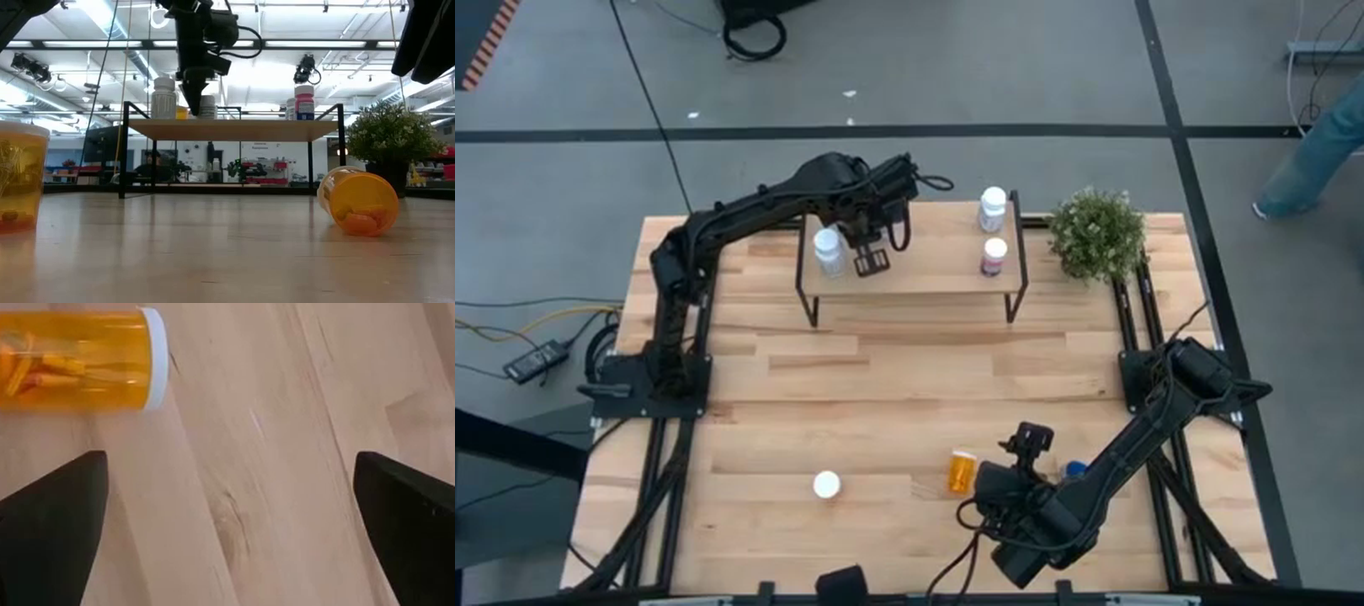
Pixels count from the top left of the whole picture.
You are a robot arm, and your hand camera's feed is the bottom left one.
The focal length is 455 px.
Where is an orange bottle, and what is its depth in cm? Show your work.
Pixel: (75, 358)
Edge pixels: (76, 312), (79, 412)
Span in the image = √((79 - 76)² + (412 - 312)²) = 100 px
True span ≈ 4.1 cm
Depth = focal length · true span / span in the image = 455 · 4.1 / 100 = 18.7 cm
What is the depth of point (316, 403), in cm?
26.4
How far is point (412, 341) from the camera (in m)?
0.308
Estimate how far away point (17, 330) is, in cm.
17.9
